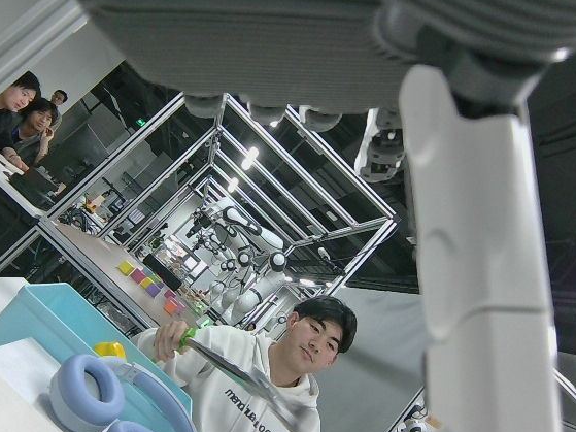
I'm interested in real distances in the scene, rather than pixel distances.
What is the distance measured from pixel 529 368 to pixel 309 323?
4.264ft

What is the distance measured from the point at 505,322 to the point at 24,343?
64.8cm

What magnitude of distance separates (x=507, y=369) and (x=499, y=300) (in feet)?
0.03

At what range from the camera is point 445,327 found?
7.9 cm

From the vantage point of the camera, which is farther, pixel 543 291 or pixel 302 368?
pixel 302 368

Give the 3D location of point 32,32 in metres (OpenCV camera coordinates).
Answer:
(-0.242, -0.174, 0.447)

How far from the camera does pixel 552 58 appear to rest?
72 millimetres

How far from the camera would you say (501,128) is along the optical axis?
0.244ft

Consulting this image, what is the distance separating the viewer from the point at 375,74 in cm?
9.6

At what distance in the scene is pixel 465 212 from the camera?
76mm

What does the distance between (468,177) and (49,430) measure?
1.556 ft

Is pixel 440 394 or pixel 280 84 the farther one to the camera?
pixel 280 84

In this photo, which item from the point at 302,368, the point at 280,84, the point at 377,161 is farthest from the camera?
the point at 302,368

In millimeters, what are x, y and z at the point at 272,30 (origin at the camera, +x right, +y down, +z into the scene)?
(-3, -32, 83)

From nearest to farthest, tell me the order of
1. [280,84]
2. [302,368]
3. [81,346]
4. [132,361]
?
[280,84]
[81,346]
[132,361]
[302,368]

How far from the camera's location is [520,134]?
0.07 metres

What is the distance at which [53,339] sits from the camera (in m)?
0.64

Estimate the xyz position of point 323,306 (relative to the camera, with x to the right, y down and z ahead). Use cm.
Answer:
(9.9, 25.8, 135.5)

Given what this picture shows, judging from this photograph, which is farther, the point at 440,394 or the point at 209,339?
the point at 209,339

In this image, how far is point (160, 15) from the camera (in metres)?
0.08

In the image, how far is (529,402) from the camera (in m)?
0.07

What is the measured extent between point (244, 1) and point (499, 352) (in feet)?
0.22

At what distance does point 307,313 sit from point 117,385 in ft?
2.77
